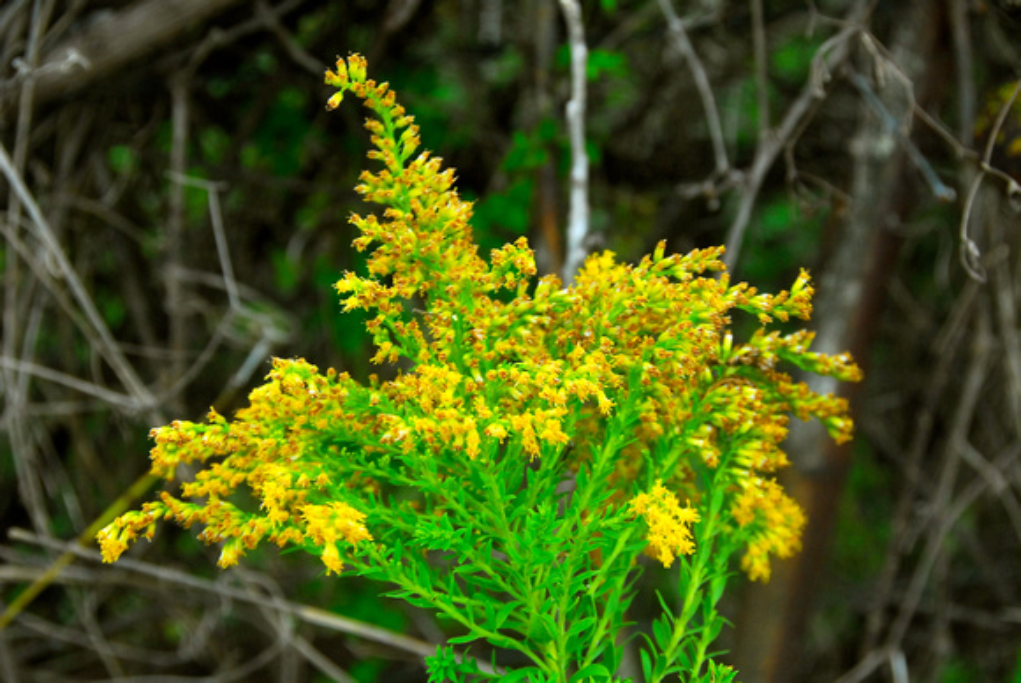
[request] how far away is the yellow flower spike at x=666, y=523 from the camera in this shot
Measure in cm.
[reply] Roughly 41.5 cm from the viewpoint.
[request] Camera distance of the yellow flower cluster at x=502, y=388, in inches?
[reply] Its depth is about 17.1 in.
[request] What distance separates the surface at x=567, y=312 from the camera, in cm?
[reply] The camera is 44.9 cm from the surface at x=567, y=312.
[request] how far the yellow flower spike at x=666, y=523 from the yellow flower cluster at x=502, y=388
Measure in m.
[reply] Straight line: 0.062 m.
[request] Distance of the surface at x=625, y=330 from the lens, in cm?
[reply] It's 45.1 cm away.
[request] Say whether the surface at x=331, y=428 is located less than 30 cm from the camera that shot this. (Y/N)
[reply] N
